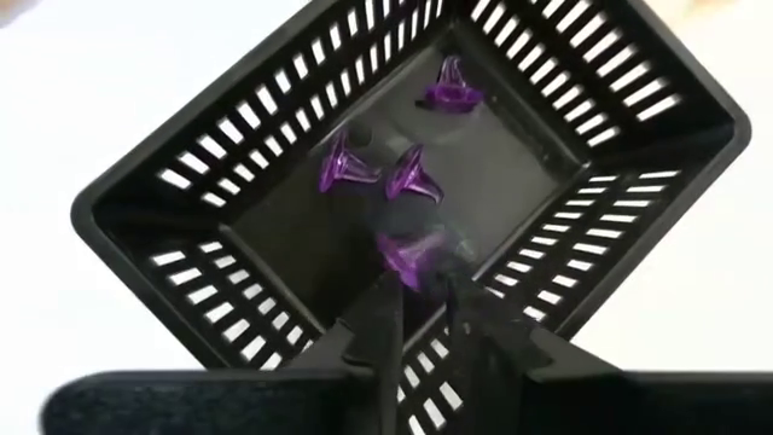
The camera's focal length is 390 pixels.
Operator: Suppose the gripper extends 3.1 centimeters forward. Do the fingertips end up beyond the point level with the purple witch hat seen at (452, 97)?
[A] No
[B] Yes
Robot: [A] No
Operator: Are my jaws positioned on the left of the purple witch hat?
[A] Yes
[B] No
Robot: [A] Yes
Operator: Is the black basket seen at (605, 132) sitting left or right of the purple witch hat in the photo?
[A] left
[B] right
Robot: [B] right
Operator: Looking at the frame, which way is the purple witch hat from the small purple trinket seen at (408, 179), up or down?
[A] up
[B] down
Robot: [A] up
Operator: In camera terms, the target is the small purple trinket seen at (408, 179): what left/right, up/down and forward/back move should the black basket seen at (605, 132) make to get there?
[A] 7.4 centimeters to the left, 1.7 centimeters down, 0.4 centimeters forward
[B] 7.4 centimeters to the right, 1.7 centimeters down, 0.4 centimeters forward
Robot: [A] 7.4 centimeters to the left, 1.7 centimeters down, 0.4 centimeters forward
